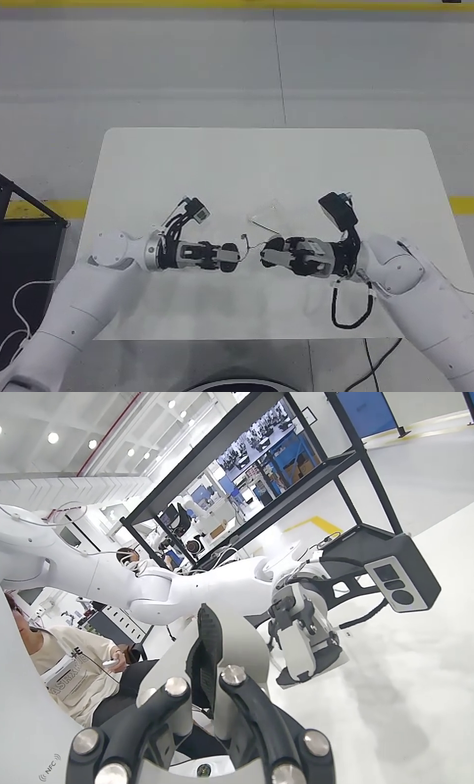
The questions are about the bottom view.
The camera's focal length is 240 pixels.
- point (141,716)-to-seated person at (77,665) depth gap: 0.765 meters.
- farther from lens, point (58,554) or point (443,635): Point (58,554).
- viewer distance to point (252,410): 0.860 meters.
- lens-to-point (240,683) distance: 0.075 meters.
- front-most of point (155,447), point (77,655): Point (77,655).
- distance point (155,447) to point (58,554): 5.178 meters.
